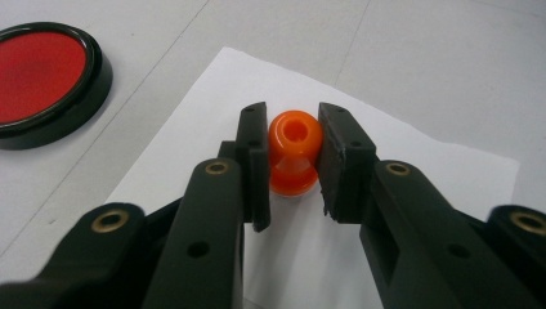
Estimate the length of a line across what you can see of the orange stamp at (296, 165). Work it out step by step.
Physical size: about 3.3 cm
Opposite edges: (296, 110), (296, 195)
Size in the image = 195 - 110 = 85 px
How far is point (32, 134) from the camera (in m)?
0.118
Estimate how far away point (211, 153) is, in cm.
12.4
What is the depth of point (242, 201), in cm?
7.1
